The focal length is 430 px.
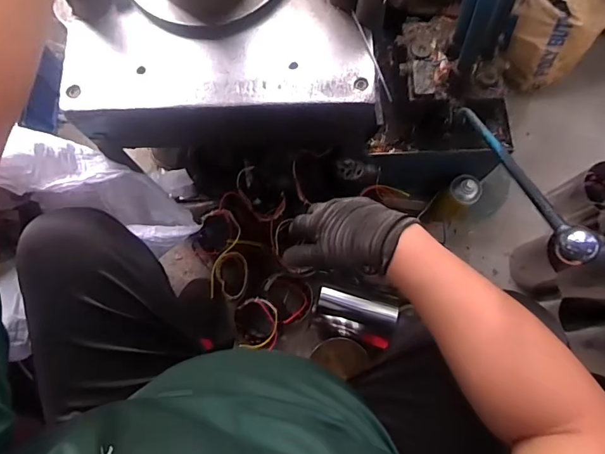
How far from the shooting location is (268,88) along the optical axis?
0.623m

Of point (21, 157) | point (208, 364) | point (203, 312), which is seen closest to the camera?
point (208, 364)

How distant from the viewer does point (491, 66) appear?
0.730m

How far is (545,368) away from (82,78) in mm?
685

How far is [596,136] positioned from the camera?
1128 millimetres

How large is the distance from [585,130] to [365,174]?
2.383ft

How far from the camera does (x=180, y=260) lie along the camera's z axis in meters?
0.992

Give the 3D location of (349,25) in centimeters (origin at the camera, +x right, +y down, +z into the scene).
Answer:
(7.1, -30.3, 64.5)

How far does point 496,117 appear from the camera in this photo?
2.624 feet

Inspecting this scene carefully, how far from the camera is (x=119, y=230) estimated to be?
23.03 inches

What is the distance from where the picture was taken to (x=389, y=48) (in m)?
0.822

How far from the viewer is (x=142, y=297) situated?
0.563 meters

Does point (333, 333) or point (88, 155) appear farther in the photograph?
point (333, 333)

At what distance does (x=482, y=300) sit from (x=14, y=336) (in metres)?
0.633

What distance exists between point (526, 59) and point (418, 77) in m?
0.492

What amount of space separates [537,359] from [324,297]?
1.662ft

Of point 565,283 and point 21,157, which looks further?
point 565,283

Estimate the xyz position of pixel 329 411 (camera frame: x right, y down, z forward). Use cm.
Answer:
(2.8, 18.7, 43.5)

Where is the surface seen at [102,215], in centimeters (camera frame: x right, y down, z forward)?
(-26.2, -1.5, 56.0)

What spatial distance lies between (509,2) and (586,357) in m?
0.577

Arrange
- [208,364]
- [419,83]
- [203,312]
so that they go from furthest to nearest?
[203,312] → [419,83] → [208,364]

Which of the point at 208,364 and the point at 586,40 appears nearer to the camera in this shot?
the point at 208,364

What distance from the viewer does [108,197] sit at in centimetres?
78.5
